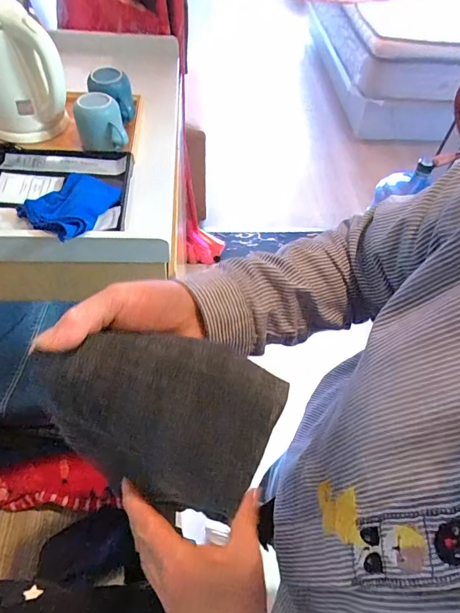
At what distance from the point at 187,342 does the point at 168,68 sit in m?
0.88

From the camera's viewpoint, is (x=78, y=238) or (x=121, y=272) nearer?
(x=78, y=238)

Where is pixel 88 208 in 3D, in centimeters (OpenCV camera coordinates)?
(-21.5, -14.8, 60.3)

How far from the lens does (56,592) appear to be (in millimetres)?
487

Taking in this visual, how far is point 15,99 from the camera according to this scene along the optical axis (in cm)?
66.0

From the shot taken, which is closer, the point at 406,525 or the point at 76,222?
the point at 406,525

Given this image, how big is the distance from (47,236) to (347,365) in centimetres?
44.3

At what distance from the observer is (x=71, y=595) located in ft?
1.59

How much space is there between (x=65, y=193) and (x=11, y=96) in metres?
0.20

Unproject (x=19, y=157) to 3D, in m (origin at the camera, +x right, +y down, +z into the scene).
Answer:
(-0.350, -0.247, 0.661)

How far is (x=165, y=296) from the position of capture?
249 mm

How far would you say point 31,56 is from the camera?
2.032 feet

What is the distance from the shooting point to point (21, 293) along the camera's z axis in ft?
2.20

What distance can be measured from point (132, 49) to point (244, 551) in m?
0.93

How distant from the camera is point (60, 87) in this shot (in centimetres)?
66.2

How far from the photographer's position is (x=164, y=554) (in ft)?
0.89

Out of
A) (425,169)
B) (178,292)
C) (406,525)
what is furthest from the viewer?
(425,169)

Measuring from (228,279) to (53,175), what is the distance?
51.2 cm

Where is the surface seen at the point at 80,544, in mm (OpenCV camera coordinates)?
(-225, 358, 594)

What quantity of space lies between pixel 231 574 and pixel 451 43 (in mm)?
1586

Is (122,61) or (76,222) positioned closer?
(76,222)

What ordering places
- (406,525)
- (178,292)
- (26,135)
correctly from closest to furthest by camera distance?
(406,525), (178,292), (26,135)

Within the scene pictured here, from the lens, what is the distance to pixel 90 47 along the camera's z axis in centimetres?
84.6
